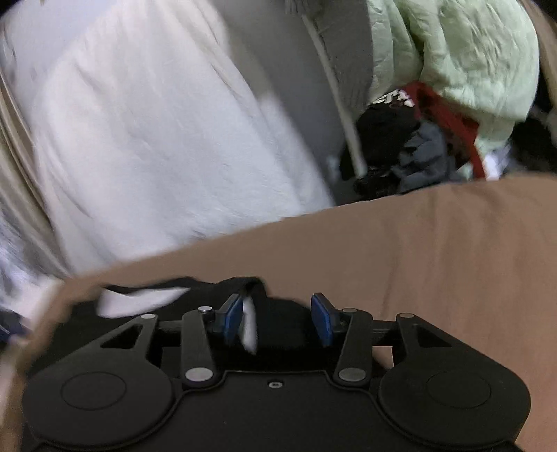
What's the depth to the spot at pixel (352, 263) (cm)?
roughly 20.7 cm
Between the spot at pixel (480, 245) and the spot at pixel (328, 411), how far is it (cm)?
roughly 20.1 cm
The spot at pixel (361, 150): how much farther than the spot at pixel (480, 245) (cm)?
roughly 45.6 cm
Which would the camera see as farther away: the spot at pixel (328, 411) or the spot at pixel (424, 242)?
the spot at pixel (424, 242)
